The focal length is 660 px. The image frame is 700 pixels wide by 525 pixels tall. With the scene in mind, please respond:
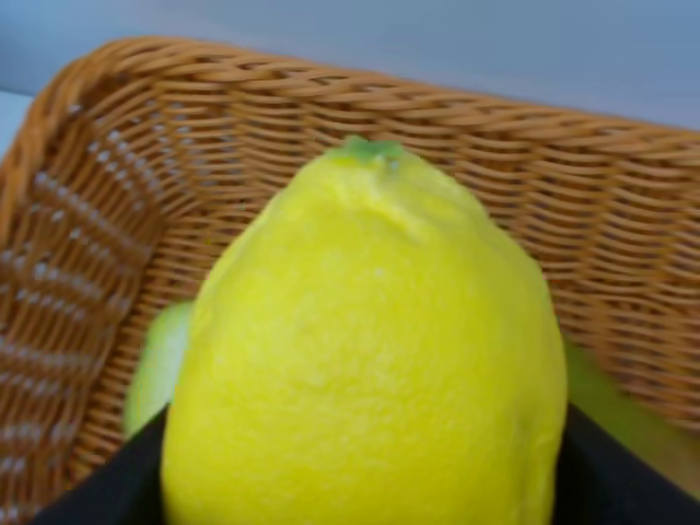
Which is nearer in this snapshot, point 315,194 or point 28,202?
point 315,194

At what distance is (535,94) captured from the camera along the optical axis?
21.1cm

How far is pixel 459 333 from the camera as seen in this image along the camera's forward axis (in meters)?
0.081

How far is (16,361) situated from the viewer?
8.02 inches

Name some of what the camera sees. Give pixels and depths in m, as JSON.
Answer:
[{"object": "yellow lemon", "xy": [361, 350], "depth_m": 0.078}]

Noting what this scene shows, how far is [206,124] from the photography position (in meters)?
0.225

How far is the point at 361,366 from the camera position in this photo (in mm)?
78

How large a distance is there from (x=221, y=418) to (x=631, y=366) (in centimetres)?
18.7

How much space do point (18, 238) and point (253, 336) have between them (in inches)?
5.80

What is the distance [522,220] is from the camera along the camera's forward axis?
225 millimetres

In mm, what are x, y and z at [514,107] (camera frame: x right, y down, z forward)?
(51, -49, 203)

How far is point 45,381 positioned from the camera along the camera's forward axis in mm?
214

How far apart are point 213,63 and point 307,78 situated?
0.031m

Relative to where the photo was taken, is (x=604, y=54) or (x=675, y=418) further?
(x=675, y=418)

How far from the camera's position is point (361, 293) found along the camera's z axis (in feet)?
0.263

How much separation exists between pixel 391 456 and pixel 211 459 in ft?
0.073

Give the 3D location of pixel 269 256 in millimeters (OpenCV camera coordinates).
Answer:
(-11, -1, 87)

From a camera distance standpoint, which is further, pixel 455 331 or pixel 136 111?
pixel 136 111
